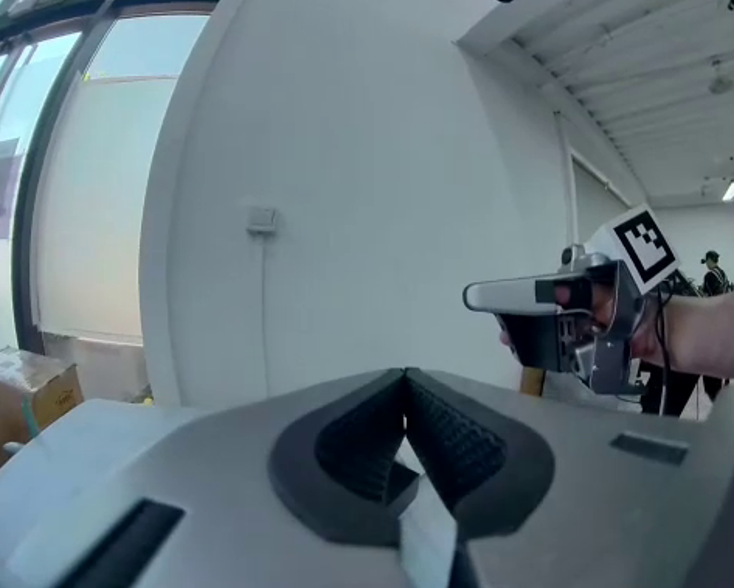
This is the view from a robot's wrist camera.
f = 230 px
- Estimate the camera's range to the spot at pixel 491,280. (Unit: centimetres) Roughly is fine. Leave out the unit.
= 103
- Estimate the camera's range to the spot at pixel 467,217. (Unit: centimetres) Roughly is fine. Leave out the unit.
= 94
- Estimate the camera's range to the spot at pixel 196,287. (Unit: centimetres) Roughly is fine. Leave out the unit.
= 64
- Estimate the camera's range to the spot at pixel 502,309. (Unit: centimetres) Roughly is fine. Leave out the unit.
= 18
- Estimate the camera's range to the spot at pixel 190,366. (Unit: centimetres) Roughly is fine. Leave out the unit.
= 65
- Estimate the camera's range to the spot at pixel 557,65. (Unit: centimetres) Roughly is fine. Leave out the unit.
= 83
